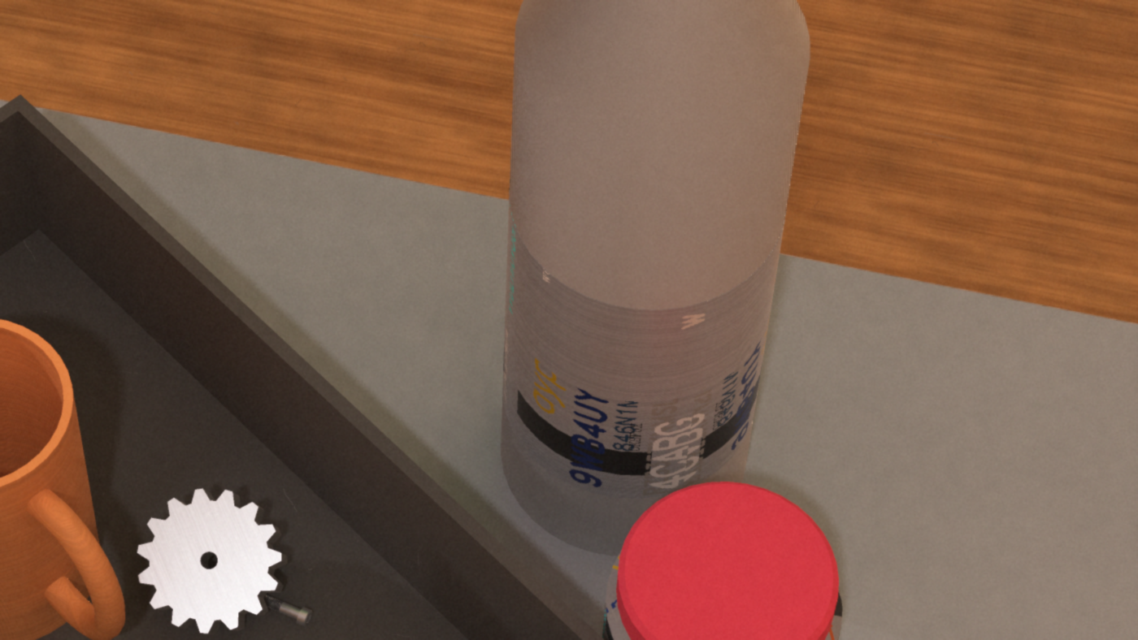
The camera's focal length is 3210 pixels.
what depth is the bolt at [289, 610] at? I'd estimate 1097 millimetres.
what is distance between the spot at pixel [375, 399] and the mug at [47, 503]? Close to 168 millimetres.
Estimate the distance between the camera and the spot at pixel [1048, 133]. Estimated at 2305 millimetres.
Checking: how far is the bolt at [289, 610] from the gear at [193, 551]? The distance is about 42 millimetres.
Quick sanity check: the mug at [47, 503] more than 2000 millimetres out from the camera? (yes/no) no
